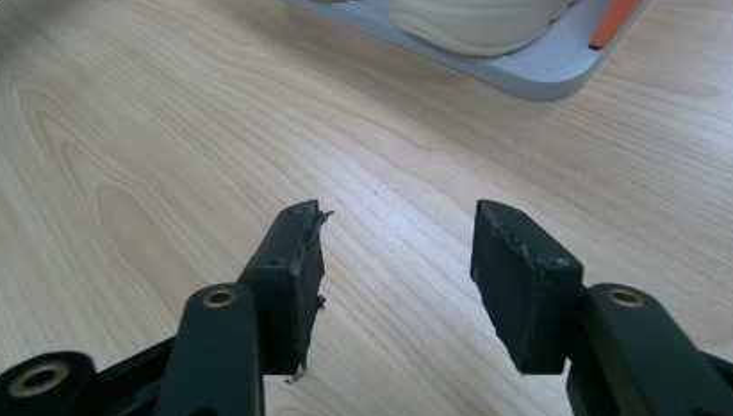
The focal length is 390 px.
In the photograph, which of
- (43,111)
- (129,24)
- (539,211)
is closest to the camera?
(539,211)

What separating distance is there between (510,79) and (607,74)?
0.047 metres

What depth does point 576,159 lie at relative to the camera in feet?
0.562

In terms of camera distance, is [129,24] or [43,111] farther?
[129,24]

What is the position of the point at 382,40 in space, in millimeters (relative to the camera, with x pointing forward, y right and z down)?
(235, 10, -102)

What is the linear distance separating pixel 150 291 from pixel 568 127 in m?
0.214

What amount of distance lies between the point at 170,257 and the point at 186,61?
150 mm

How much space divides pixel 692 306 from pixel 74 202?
30.6 cm

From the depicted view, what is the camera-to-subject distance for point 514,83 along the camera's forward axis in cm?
18.9

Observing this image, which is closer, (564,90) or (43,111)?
(564,90)

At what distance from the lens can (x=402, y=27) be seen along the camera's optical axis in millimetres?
199

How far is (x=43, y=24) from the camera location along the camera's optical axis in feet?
1.119

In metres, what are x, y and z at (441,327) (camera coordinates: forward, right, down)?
(0.151, 0.029, 0.047)

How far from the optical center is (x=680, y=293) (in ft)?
0.452

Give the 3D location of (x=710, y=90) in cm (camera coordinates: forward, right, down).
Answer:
(17.3, 15.4, -5.3)

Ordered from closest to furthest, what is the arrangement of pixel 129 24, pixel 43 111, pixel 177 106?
pixel 177 106
pixel 43 111
pixel 129 24

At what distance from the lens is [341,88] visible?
0.734ft

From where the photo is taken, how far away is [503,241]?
84mm

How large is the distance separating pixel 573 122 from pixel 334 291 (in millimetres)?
135

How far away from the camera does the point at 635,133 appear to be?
0.171 m

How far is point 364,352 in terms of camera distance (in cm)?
15.3

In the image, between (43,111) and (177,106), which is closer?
(177,106)

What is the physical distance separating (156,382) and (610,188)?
17.3 cm
